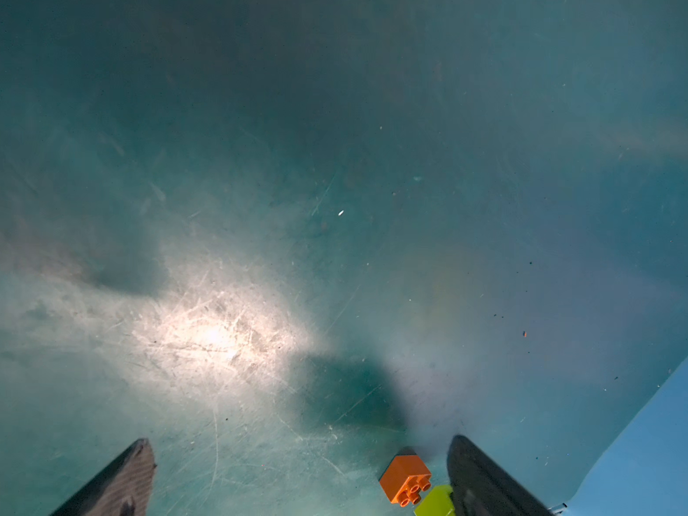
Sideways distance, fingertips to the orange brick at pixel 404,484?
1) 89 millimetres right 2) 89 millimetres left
1)
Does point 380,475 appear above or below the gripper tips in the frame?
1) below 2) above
1)
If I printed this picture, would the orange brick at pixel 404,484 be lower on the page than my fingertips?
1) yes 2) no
1)
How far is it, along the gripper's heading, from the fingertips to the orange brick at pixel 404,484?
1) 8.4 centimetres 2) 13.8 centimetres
1)
